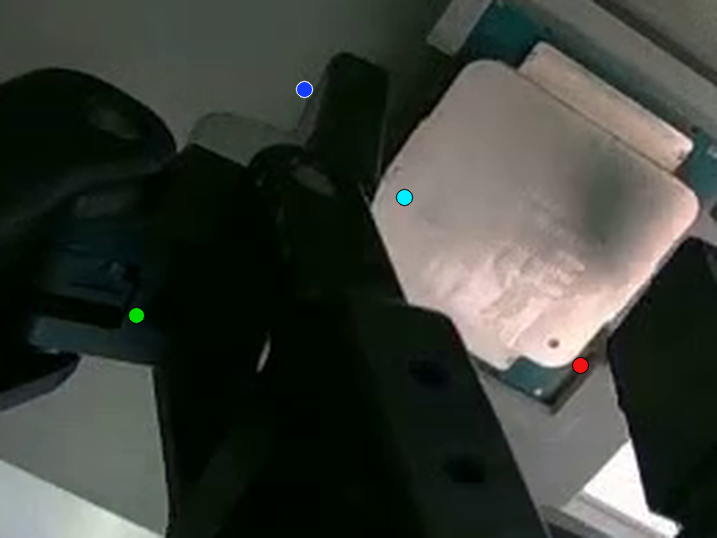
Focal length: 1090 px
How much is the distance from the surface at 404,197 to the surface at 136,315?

roughly 6.5 cm

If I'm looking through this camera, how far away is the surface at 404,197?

roughly 16.4 cm

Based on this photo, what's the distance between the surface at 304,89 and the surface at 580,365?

roughly 6.4 cm

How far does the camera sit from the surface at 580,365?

roughly 18.1 cm

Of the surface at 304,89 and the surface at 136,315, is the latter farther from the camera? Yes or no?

no

